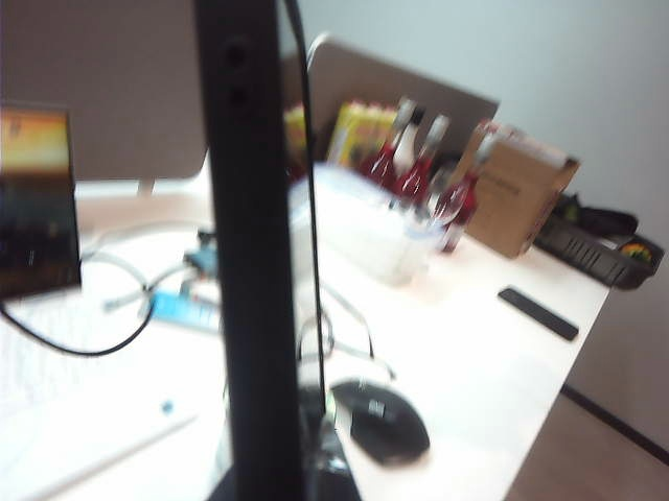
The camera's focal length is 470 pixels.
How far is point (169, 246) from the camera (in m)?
0.691
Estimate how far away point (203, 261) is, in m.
0.659
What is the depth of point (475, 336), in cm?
80.0
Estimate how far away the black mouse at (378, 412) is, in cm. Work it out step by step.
Physical size ≈ 9.0 cm
Opposite edges: (363, 381), (403, 461)
Size in pixels = √((403 - 363)² + (461 - 381)²) = 89 px
Depth = focal length × physical size / size in pixels = 470 × 9.0 / 89 = 47.5 cm
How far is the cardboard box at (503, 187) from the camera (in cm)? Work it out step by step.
Physical size ≈ 28.7 cm
Opposite edges: (476, 238), (531, 139)
Size in pixels = √((531 - 476)² + (238 - 139)²) = 113 px
Depth = focal length × physical size / size in pixels = 470 × 28.7 / 113 = 119.4 cm
